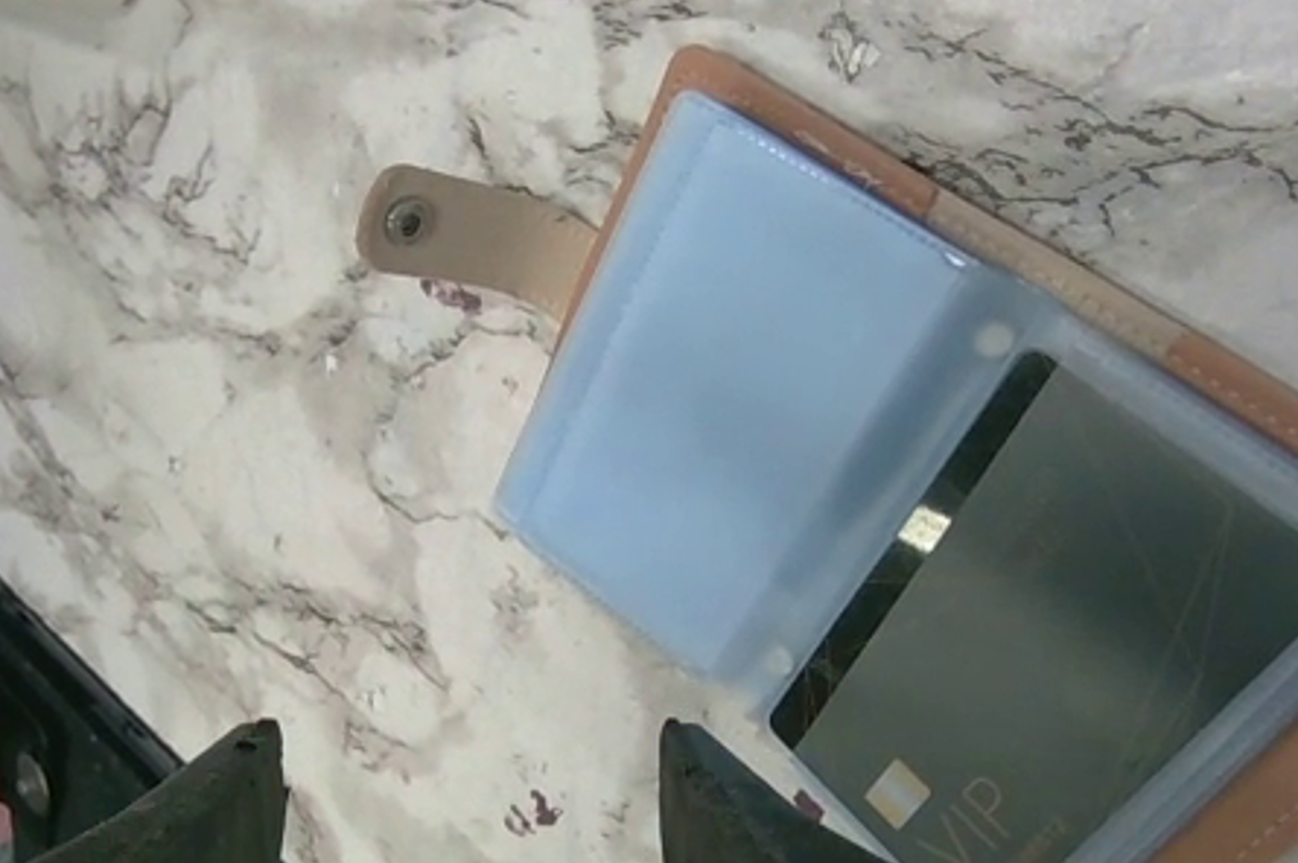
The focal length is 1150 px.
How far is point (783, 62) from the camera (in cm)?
20.2
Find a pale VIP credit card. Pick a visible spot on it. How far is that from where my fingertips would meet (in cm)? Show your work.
Where the fingertips would meet: at (468, 747), depth: about 14.9 cm
Pale VIP credit card: at (1083, 590), depth: about 17.1 cm
Forward = object depth - fingertip depth = 17.1 - 14.9 = 2.2 cm
Right of the fingertips: about 9.1 cm
Down from the fingertips: about -2.0 cm
Straight-line distance = sqrt(forward^2 + right^2 + down^2) = sqrt(2.2^2 + 9.1^2 + (-2.0)^2) = 9.6 cm
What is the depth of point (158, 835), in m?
0.102
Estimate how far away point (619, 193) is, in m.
0.226
